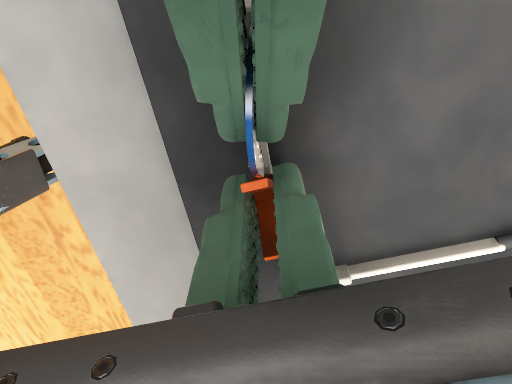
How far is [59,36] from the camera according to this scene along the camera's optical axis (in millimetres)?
144

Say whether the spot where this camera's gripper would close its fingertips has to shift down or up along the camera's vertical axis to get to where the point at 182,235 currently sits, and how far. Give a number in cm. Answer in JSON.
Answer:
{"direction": "down", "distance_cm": 2.5}

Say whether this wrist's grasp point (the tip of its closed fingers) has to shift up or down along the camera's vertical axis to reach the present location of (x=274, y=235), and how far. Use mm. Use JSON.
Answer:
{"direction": "down", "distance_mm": 19}

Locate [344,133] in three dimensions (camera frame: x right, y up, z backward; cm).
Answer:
(4.0, 2.7, -16.0)

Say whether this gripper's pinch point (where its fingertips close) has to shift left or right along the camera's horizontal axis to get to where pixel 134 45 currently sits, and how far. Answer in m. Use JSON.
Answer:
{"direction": "left", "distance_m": 0.053}

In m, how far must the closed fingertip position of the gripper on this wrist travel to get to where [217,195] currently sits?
0.034

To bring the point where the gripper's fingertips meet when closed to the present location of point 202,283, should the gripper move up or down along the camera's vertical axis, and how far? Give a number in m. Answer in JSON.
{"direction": "down", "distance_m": 0.026}

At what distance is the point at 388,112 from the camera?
155 millimetres

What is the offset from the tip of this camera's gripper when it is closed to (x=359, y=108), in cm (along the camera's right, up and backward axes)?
(4.2, 3.5, -0.2)

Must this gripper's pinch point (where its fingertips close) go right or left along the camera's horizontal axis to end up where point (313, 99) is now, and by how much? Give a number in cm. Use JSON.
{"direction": "right", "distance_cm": 2.1}

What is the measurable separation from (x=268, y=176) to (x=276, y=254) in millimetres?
34

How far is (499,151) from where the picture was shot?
0.164 m

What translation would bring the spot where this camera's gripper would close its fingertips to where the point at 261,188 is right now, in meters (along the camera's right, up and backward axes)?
(-0.002, 0.000, 0.030)

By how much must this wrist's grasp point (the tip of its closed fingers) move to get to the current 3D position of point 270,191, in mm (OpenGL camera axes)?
(2, -1, 4)

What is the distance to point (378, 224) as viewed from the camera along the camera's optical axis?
0.185 m

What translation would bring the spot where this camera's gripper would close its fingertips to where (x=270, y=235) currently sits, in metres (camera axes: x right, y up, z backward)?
(0.002, -0.019, 0.011)

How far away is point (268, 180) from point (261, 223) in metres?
0.027

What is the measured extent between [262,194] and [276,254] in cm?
2.7

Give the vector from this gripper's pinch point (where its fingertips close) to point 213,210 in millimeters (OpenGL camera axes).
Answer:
(-26, -11, -29)

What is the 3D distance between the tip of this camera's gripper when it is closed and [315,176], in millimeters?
32
